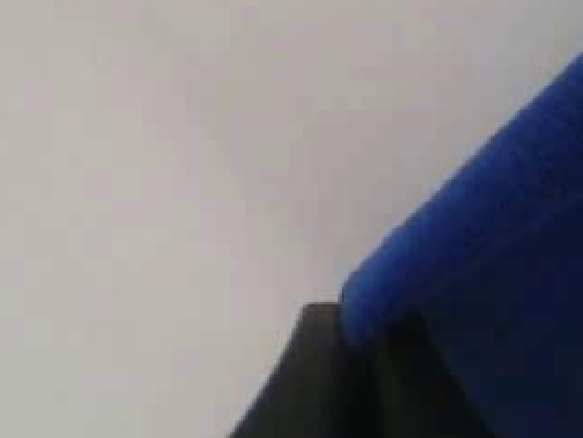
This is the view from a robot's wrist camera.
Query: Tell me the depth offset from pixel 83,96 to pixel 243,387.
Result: About -3.7 centimeters.
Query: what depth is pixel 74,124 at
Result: About 25.2 centimeters from the camera.
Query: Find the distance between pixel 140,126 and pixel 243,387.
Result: 7.6 centimeters
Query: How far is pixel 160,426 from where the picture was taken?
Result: About 22.1 centimeters.
